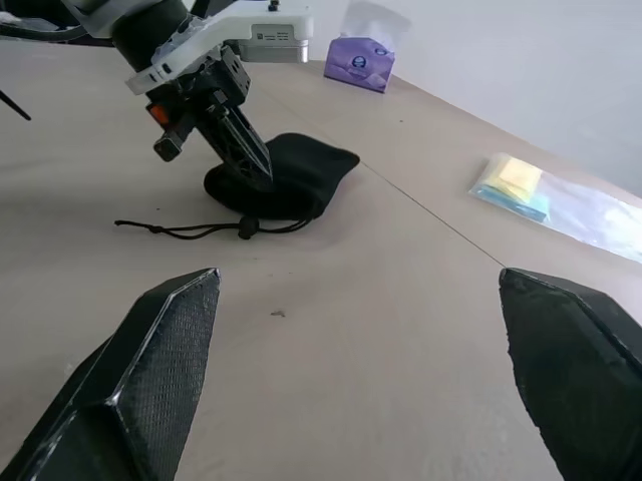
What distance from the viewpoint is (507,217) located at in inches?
16.65

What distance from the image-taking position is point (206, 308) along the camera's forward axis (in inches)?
3.62

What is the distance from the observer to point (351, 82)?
703 millimetres

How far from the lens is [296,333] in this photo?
23.6 centimetres

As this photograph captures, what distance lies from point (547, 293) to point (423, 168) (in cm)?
41.8

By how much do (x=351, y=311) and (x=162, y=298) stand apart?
195mm

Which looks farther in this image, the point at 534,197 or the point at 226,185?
the point at 534,197

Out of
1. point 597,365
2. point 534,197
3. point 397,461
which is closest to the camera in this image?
point 597,365

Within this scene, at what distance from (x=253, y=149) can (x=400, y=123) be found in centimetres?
37.8

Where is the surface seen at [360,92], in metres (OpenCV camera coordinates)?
(0.075, -0.255, 0.684)

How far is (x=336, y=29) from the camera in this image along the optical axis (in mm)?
721

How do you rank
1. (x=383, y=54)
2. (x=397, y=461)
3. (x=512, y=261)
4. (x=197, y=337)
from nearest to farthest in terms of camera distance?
1. (x=197, y=337)
2. (x=397, y=461)
3. (x=512, y=261)
4. (x=383, y=54)

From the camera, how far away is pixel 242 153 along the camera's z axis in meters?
0.282

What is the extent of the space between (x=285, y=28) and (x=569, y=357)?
22.1cm

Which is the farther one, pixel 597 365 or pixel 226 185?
pixel 226 185

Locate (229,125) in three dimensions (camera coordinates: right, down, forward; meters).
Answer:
(-0.060, -0.078, 0.269)

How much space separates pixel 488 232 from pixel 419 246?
0.091 meters

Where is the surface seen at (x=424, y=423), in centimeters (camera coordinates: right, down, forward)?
(5.6, 9.5, 20.4)

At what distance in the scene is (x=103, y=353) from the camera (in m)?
0.063

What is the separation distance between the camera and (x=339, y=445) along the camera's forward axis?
0.609ft

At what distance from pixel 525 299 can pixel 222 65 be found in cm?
23.1

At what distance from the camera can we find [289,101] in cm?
56.5

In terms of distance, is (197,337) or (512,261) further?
(512,261)
